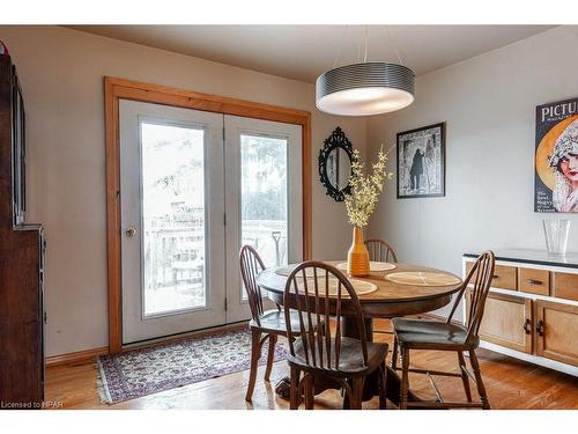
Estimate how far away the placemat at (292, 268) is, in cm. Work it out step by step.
Edges: (274, 270), (321, 273)
Actual size ~ 29.0 cm
Size in the image = sqrt((321 - 274)**2 + (273 - 270)**2) = 47 px
Focal length ~ 380 px
Depth = focal length * actual size / size in the image = 380 * 29.0 / 47 = 234.5 cm
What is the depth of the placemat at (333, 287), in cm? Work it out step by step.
Edges: (297, 284), (377, 288)
Actual size ~ 39.8 cm
Size in the image = sqrt((377 - 297)**2 + (288 - 284)**2) = 80 px
Depth = focal length * actual size / size in the image = 380 * 39.8 / 80 = 189.0 cm
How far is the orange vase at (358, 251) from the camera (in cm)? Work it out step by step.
Edges: (358, 226), (358, 277)
Actual size ~ 29.4 cm
Size in the image = 277 - 226 = 51 px
Depth = focal length * actual size / size in the image = 380 * 29.4 / 51 = 219.1 cm
